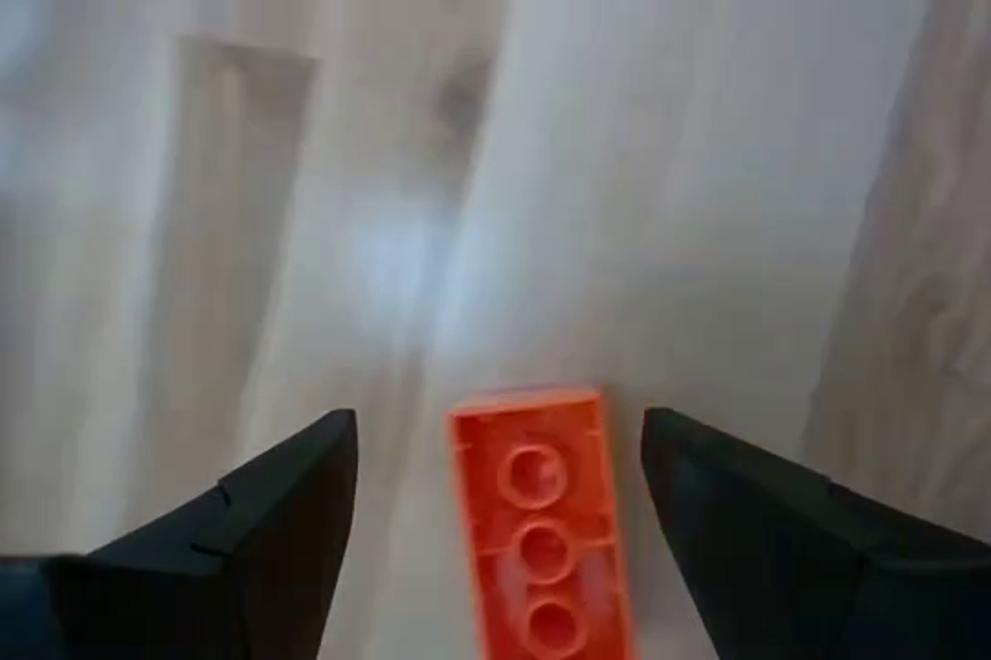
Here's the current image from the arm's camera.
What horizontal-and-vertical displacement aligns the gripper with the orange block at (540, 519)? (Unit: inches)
right: 0.4 in, down: 0.9 in

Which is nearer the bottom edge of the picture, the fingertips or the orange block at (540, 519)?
the orange block at (540, 519)

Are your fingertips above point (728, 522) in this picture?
yes

